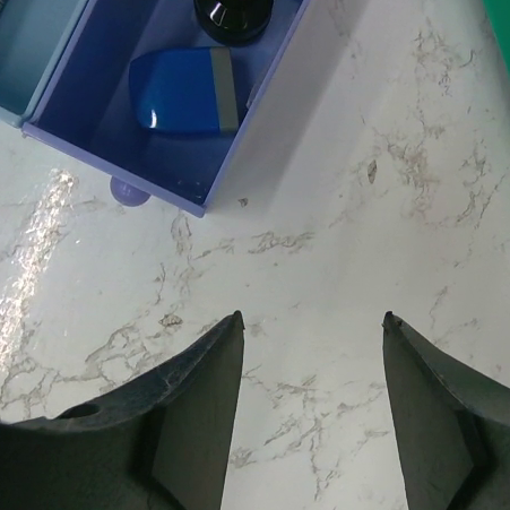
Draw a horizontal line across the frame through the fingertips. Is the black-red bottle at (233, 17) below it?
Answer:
no
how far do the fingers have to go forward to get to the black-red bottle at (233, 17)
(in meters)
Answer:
approx. 0.159m
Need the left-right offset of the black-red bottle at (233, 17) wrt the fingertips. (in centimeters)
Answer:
4.0cm to the left
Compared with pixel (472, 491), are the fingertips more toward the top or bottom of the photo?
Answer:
top
